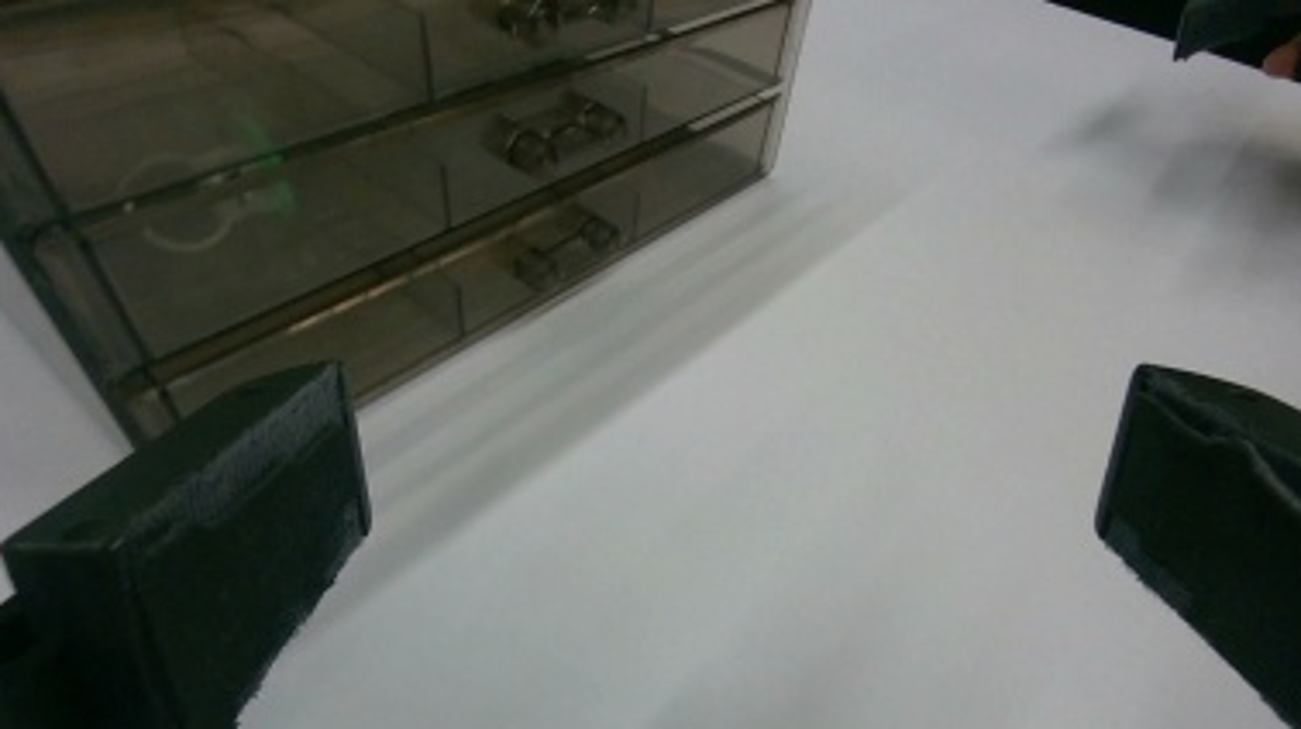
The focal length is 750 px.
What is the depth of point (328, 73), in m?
0.14
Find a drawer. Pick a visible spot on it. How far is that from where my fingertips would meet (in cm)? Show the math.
Where the fingertips would meet: pixel (744, 426), depth ≈ 11.2 cm
Drawer: pixel (153, 94), depth ≈ 12.2 cm
Forward = object depth - fingertip depth = 12.2 - 11.2 = 1.0 cm
Right of the fingertips ≈ -9.6 cm
Down from the fingertips ≈ -5.4 cm
Distance = sqrt(forward^2 + right^2 + down^2) = sqrt(1.0^2 + (-9.6)^2 + (-5.4)^2) = 11.1 cm
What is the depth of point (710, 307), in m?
0.24
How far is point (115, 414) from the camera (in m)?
0.14
